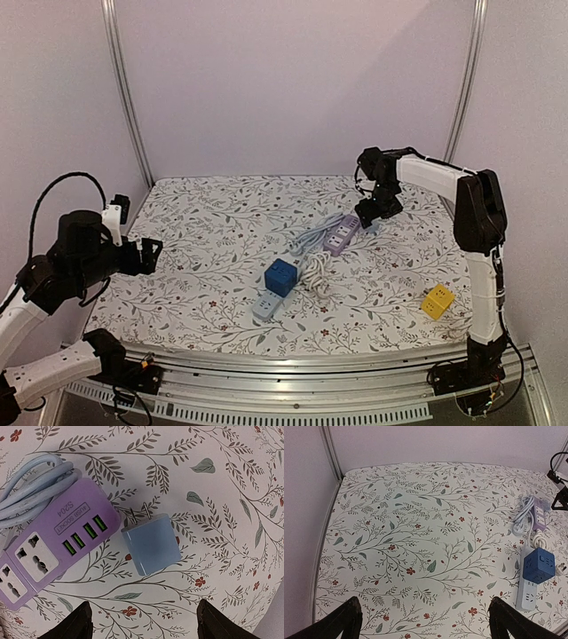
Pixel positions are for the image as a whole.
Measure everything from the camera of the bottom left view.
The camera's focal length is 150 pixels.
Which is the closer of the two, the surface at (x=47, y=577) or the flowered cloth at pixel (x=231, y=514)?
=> The surface at (x=47, y=577)
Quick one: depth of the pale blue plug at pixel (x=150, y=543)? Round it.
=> 5 inches
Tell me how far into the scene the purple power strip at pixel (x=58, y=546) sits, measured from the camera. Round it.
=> 4 inches
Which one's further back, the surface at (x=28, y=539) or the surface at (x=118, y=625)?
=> The surface at (x=118, y=625)
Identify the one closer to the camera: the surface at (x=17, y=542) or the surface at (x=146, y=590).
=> The surface at (x=17, y=542)
